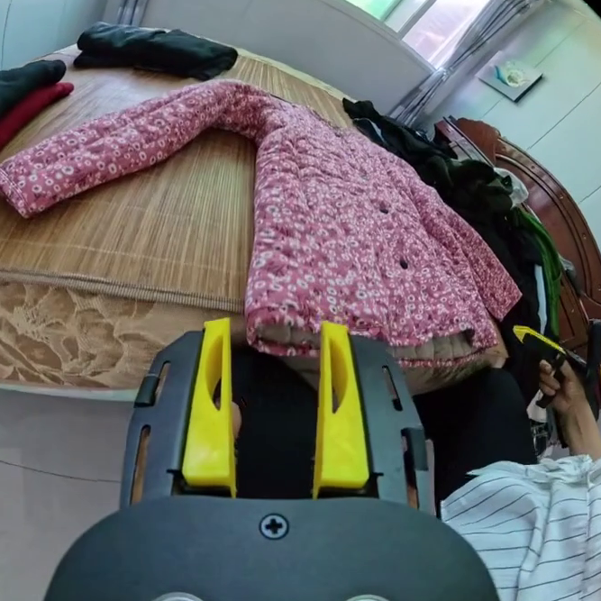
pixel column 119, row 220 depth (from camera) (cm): 24
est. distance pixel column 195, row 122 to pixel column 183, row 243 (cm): 23
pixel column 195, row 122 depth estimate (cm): 33
